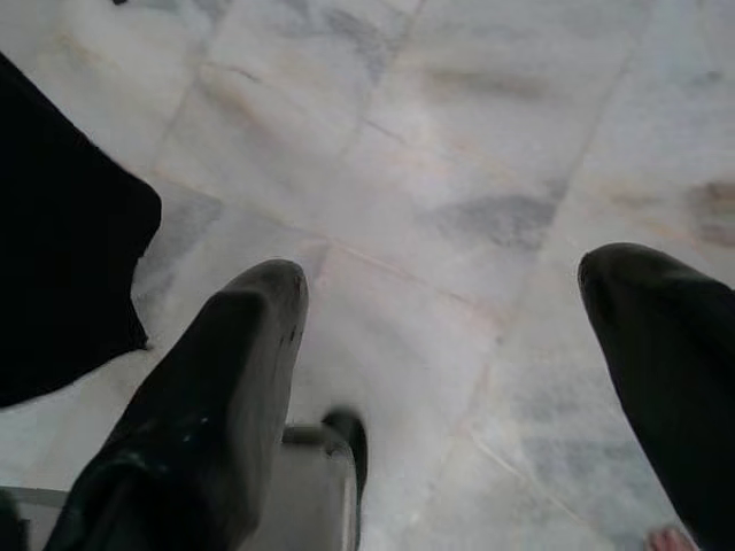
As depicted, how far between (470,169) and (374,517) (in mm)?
493

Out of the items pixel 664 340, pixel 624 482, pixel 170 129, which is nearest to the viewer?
pixel 664 340

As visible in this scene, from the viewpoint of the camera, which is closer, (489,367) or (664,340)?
(664,340)

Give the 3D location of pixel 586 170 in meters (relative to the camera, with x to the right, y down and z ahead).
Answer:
(0.311, -0.143, 0.663)

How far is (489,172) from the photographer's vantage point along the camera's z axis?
66.9 centimetres

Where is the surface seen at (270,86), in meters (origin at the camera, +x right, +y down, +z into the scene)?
(-0.150, -0.281, 0.709)

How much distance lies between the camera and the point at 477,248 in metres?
0.654

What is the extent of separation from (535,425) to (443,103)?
0.470 metres

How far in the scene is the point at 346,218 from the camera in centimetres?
67.1

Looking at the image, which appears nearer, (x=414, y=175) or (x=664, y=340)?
(x=664, y=340)

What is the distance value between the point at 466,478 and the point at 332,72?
0.608 meters

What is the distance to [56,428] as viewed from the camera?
0.663 metres

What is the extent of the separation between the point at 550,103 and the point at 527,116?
39 mm

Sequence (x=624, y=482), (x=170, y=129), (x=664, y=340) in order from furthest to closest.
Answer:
(x=170, y=129) → (x=624, y=482) → (x=664, y=340)

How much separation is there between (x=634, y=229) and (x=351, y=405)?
0.463 m

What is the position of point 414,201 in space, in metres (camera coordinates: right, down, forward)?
(0.065, -0.100, 0.669)

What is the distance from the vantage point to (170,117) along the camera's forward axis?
0.726 m

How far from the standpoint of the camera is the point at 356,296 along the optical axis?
654mm

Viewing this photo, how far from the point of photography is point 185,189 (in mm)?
698

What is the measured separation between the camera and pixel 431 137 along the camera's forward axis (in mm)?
681

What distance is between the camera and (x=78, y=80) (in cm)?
78.7

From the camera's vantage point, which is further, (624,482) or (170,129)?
(170,129)

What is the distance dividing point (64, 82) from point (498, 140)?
732mm
